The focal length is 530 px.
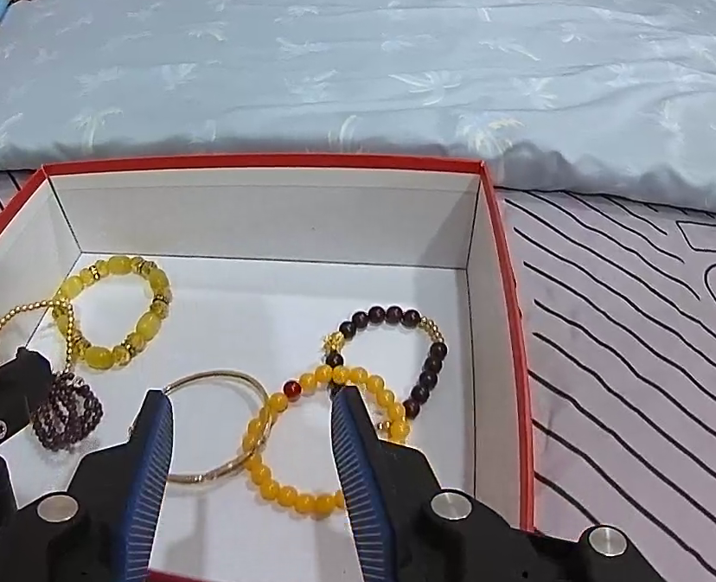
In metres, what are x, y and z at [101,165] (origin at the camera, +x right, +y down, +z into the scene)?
(-0.129, -0.065, 0.247)

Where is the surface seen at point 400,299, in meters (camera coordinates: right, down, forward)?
(0.021, 0.004, 0.263)

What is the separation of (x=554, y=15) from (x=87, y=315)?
0.503m

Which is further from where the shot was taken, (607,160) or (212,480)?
(607,160)

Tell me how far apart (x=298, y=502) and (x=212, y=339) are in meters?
0.094

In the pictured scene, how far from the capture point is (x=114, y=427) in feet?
0.692

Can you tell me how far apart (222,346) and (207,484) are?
71mm

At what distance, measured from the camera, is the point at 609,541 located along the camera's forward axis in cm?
7.3

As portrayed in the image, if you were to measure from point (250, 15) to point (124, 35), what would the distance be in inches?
5.02

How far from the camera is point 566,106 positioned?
0.329m

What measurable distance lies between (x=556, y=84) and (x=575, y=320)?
0.192m

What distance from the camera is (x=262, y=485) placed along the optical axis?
192mm

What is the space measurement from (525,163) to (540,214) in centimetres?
3.1

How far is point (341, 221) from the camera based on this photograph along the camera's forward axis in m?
0.261

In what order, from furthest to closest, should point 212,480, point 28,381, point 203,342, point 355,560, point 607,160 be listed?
point 607,160, point 203,342, point 212,480, point 355,560, point 28,381

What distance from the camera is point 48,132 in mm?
325

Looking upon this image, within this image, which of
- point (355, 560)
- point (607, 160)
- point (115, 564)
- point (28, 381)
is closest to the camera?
point (115, 564)

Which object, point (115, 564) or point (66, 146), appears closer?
point (115, 564)

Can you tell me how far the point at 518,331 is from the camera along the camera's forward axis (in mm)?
167

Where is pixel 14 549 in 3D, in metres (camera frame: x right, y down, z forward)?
(-0.047, 0.038, 0.058)

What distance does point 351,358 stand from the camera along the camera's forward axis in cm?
23.7

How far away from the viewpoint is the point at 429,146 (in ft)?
0.994

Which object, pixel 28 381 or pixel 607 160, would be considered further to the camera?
pixel 607 160
